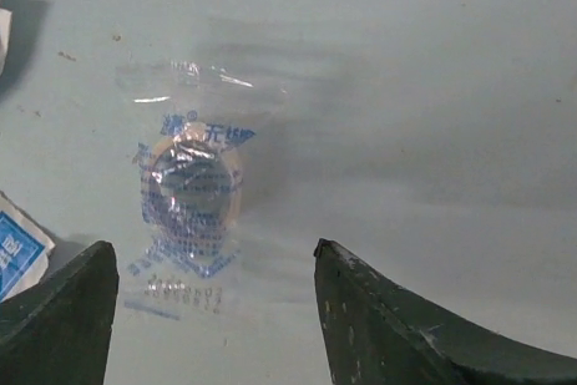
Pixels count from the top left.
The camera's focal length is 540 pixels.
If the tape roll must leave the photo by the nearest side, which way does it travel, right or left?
left
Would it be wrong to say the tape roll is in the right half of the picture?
yes
